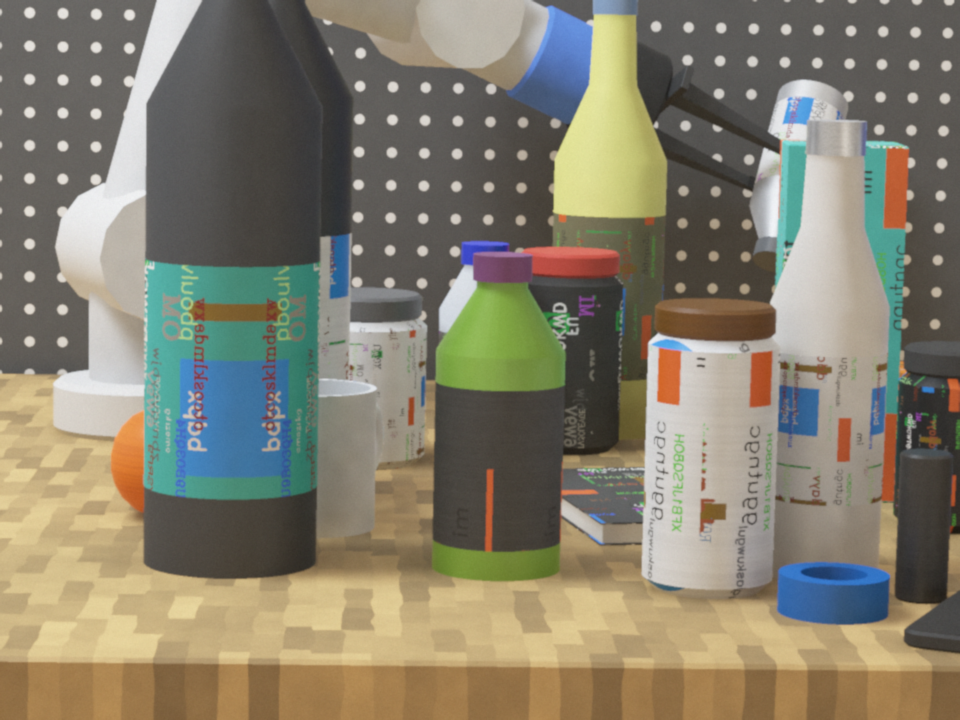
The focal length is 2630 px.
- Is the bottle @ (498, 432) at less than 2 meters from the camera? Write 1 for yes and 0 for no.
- 1
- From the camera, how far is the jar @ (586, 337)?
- About 1.68 meters
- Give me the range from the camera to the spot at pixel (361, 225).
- About 2.04 meters
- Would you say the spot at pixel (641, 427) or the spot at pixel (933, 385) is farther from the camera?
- The spot at pixel (641, 427)
